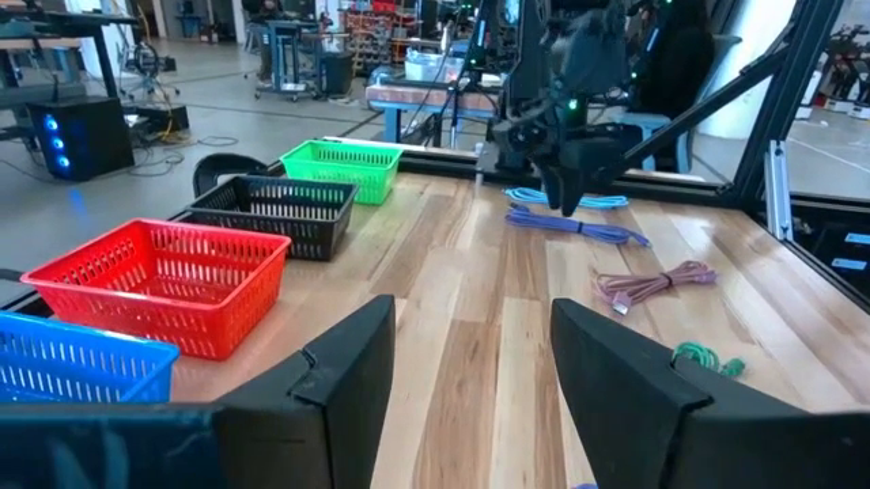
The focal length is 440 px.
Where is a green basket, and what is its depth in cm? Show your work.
Pixel: (367, 170)
Endpoints: (285, 166), (393, 177)
Size in pixels = sqrt((393 - 285)^2 + (177 - 166)^2) = 109 px
Physical size: about 15.0 cm
Depth = focal length * physical size / size in pixels = 440 * 15.0 / 109 = 60.6 cm
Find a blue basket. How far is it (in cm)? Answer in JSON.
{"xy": [68, 364], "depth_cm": 26.5}
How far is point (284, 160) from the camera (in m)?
0.605
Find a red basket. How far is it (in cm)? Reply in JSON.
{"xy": [173, 283], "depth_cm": 40.1}
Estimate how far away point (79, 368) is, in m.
0.265
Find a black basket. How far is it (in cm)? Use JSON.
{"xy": [316, 222], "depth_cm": 43.8}
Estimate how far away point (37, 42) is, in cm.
280.7
